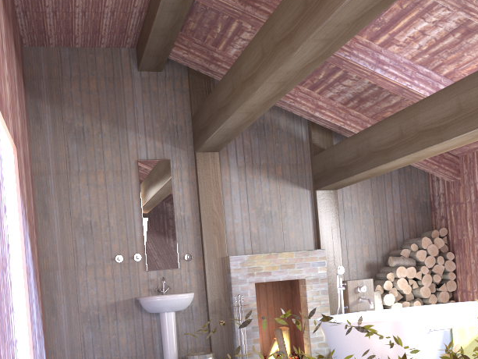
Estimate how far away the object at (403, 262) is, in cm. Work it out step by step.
Edges: (387, 261), (415, 262)
True size ≈ 32.2 cm
Size in pixels = √((415 - 387)² + (262 - 261)²) = 28 px
Focal length ≈ 690 px
Depth = focal length × true size / size in pixels = 690 × 32.2 / 28 = 793.5 cm
